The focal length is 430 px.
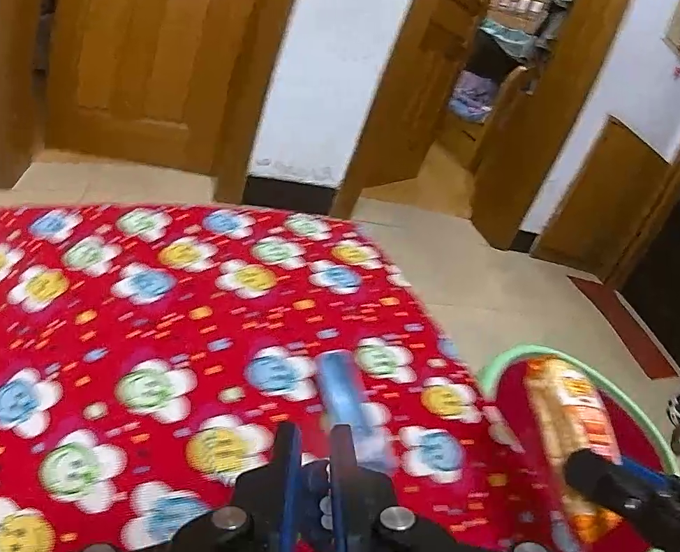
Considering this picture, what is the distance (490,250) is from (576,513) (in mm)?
1976

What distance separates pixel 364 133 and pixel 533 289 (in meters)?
1.035

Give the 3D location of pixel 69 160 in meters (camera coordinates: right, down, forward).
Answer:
(-1.083, -0.505, 1.454)

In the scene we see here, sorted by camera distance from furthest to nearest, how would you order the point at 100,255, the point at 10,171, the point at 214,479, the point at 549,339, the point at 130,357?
the point at 549,339 → the point at 10,171 → the point at 100,255 → the point at 130,357 → the point at 214,479

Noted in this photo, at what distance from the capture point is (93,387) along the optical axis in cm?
18.7

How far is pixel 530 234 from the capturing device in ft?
6.883

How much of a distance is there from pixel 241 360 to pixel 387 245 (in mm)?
1452

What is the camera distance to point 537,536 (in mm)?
196

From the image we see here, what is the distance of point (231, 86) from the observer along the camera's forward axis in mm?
1418

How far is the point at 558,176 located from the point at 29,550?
2.233 meters

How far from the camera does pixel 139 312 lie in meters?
0.239

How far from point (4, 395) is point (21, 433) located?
1.02 inches

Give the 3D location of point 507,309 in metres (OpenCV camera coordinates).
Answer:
(0.665, 0.120, 1.607)

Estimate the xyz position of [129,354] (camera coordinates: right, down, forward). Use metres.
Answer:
(-0.115, 0.041, 0.212)

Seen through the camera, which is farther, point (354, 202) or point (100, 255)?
point (354, 202)

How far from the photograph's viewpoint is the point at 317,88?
1.355 metres

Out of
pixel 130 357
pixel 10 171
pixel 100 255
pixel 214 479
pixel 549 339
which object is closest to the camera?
pixel 214 479

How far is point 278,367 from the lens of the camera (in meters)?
0.244

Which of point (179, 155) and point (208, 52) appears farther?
point (179, 155)

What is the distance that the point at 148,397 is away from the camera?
0.640 ft

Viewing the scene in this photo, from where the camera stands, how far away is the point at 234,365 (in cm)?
23.3

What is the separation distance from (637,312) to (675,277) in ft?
1.169

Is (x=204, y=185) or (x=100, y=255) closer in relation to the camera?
(x=100, y=255)
